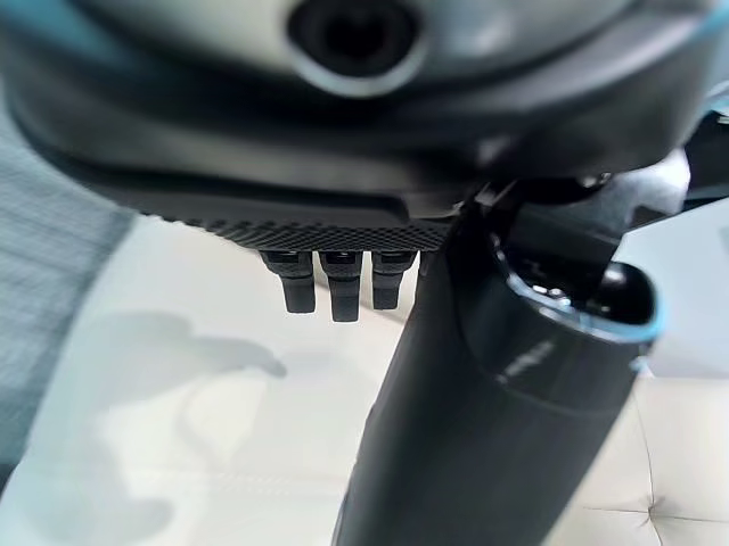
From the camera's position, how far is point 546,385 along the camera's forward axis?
62 mm

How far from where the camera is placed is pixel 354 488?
0.315 ft

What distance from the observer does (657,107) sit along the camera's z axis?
0.05 metres

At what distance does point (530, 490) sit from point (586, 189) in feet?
0.21

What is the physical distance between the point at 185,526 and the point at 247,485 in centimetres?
4.8

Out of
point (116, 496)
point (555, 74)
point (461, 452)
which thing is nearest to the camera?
point (555, 74)

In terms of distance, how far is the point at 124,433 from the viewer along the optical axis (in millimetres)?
243

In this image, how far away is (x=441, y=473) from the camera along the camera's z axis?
7.4 cm

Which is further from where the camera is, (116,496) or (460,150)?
(116,496)

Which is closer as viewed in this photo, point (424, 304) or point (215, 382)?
point (424, 304)

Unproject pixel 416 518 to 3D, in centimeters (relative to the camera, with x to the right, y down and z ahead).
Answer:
(0.8, 5.3, 7.9)

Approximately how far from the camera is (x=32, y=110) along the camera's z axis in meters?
0.05

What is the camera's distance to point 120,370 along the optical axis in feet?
0.86

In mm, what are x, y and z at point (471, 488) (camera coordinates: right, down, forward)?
(19, 43, 74)

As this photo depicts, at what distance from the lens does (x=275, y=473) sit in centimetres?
29.6

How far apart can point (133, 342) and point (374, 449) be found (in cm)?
26.3

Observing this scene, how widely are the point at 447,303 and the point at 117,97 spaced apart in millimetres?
61

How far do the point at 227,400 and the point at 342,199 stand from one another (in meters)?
0.28

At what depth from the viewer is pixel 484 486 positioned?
0.241 ft

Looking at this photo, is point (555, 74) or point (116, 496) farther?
point (116, 496)

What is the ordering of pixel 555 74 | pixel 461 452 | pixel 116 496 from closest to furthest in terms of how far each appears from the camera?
pixel 555 74 < pixel 461 452 < pixel 116 496

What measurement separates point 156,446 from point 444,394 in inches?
10.63

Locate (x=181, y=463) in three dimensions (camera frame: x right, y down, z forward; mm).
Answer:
(-148, 132, 257)
